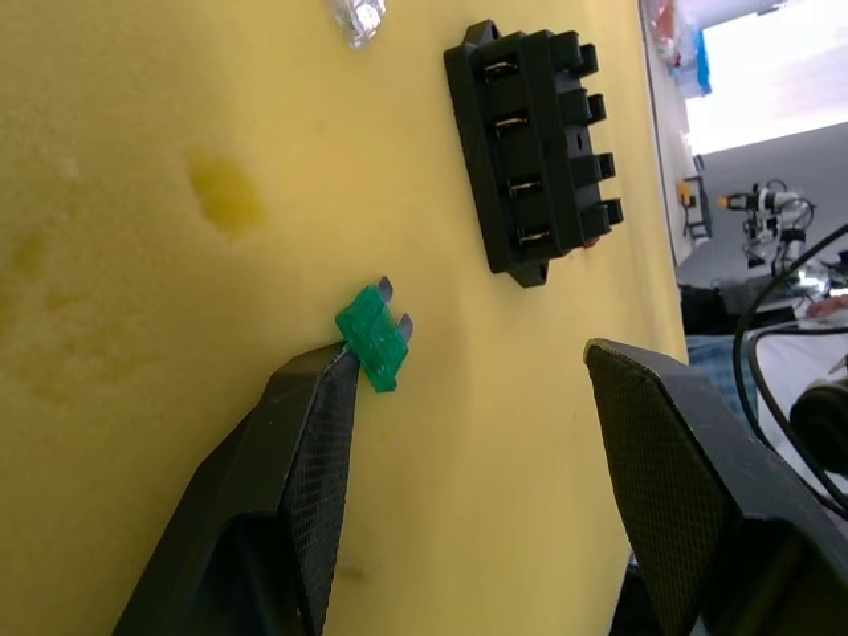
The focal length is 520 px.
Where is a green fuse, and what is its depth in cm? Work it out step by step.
Pixel: (372, 342)
Edges: (357, 295), (399, 370)
Apparent size = √((399 − 357)² + (370 − 295)²) = 86 px
Physical size ≈ 1.6 cm
Depth = focal length × physical size ÷ apparent size = 520 × 1.6 ÷ 86 = 9.7 cm
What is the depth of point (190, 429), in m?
0.072
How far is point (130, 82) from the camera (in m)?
0.069
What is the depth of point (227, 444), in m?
0.066
